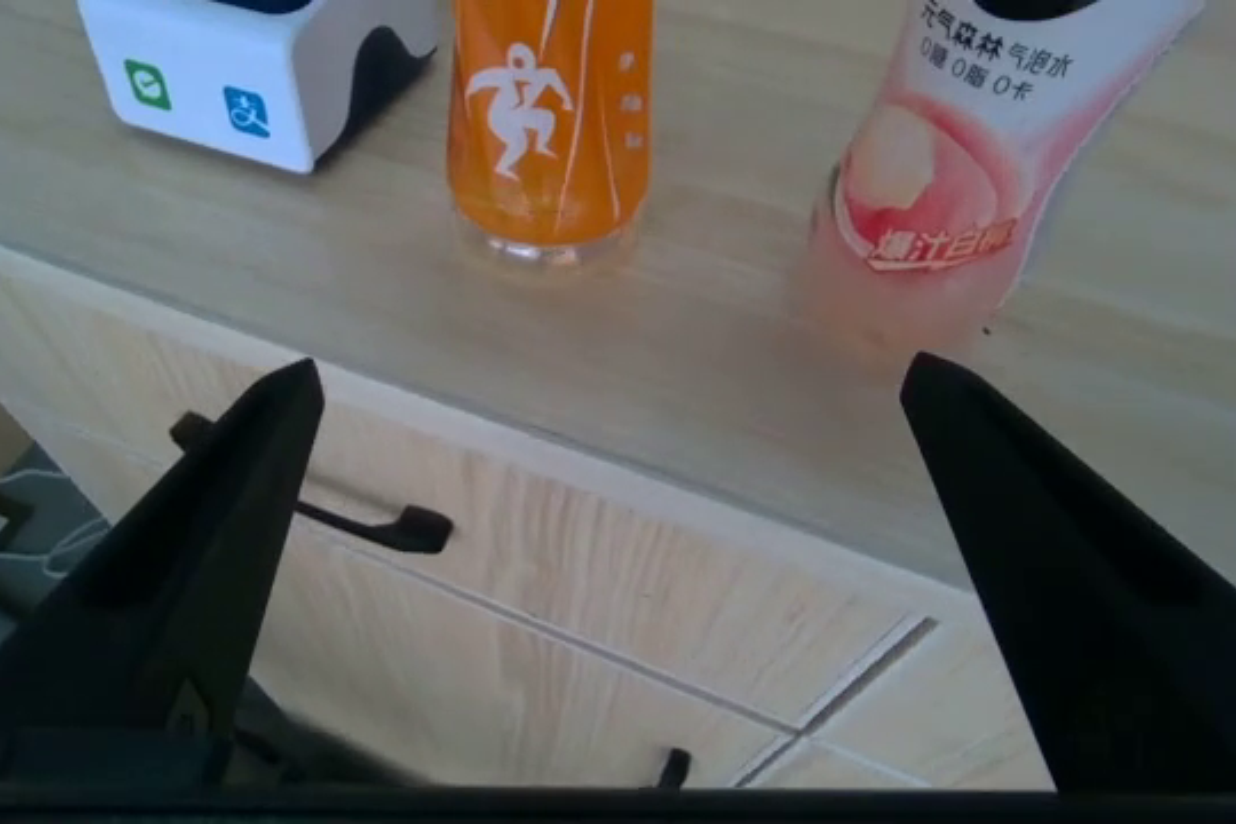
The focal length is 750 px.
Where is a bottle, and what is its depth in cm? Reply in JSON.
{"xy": [552, 56], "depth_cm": 20.3}
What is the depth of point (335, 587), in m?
0.450
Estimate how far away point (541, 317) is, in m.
0.264
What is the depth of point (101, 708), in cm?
6.6
